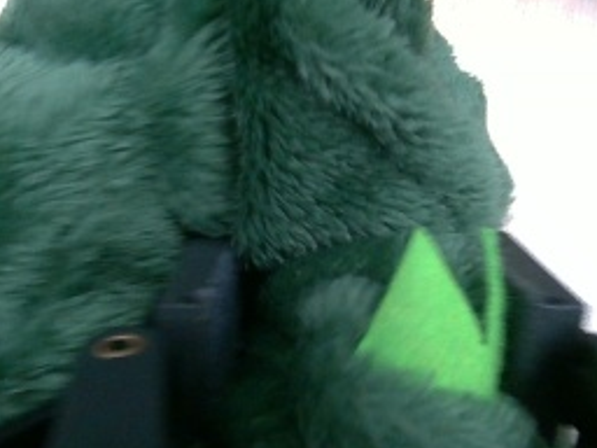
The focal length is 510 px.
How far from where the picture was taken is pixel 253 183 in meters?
0.084

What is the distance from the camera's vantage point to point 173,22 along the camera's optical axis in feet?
0.285

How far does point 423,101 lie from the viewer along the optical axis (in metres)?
0.082

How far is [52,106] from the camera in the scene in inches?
3.34

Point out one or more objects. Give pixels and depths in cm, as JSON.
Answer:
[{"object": "fluffy dark-green plush toy", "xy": [194, 159], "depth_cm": 8.6}]

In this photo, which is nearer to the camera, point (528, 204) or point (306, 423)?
point (306, 423)

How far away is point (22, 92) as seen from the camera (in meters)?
0.085

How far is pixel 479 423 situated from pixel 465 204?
0.115 feet

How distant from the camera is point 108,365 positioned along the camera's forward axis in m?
0.065

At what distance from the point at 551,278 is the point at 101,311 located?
7.3 centimetres

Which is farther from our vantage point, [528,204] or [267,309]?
[528,204]

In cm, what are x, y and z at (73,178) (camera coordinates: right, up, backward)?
(-3.7, 0.7, -8.3)

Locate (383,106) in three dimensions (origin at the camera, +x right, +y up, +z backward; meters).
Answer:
(0.014, 0.019, -0.081)

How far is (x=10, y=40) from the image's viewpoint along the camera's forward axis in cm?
9.1

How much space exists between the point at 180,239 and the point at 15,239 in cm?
2.7

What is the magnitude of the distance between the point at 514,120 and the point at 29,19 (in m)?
0.107

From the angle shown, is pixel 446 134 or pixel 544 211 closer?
pixel 446 134

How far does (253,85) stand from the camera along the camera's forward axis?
8.4cm
